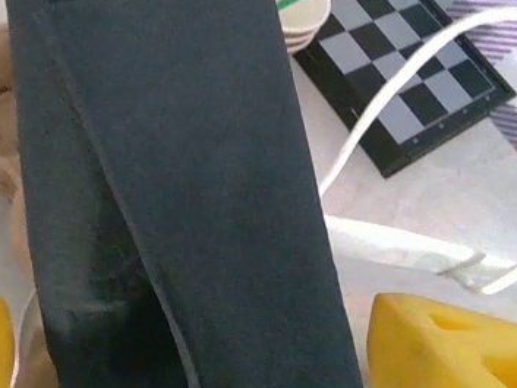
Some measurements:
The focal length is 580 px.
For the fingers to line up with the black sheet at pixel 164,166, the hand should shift 0.5 cm left.
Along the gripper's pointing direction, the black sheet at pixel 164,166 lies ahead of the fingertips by 2.9 cm.
